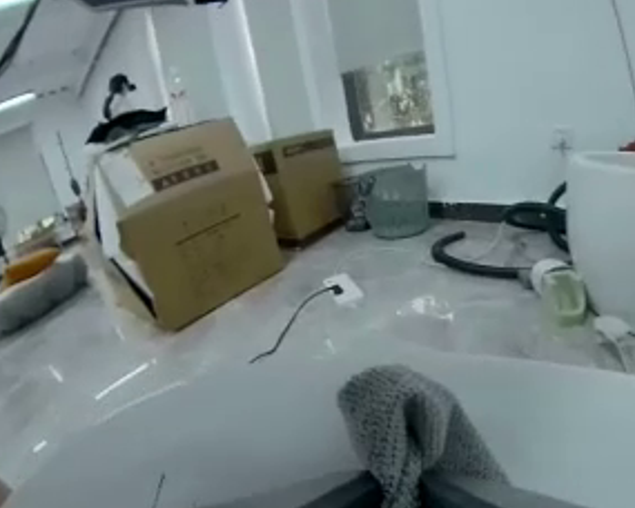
**Question:** How much farther than the grey knitted cloth at pixel <395, 477> is the spot at pixel <477, 212> from the camera in meters?
**Answer:** Approximately 1.56 metres.

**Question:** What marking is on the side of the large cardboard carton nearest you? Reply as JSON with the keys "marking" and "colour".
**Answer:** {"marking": "printed text and symbols", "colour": "dark brown"}

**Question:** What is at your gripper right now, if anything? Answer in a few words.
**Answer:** A grey textured cloth

**Question:** Is the distance from the camera to the spot at pixel <239, 99> smaller than the distance from the camera to the spot at pixel <448, 261>? Answer yes or no.
**Answer:** No.

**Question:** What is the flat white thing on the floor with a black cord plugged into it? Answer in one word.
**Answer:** Socket

